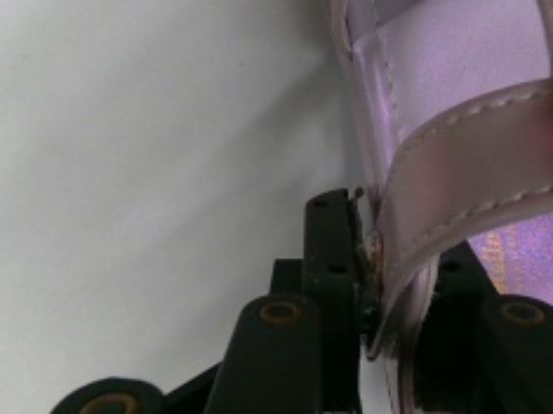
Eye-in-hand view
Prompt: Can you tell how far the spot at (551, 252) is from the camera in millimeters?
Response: 106 mm

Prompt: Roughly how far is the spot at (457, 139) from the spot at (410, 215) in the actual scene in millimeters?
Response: 12 mm

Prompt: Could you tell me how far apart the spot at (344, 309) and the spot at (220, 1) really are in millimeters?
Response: 78 mm

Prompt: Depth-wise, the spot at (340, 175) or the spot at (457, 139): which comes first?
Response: the spot at (457, 139)

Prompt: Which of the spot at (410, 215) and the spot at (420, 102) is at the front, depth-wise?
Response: the spot at (410, 215)

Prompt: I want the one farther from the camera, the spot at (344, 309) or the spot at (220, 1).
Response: the spot at (220, 1)

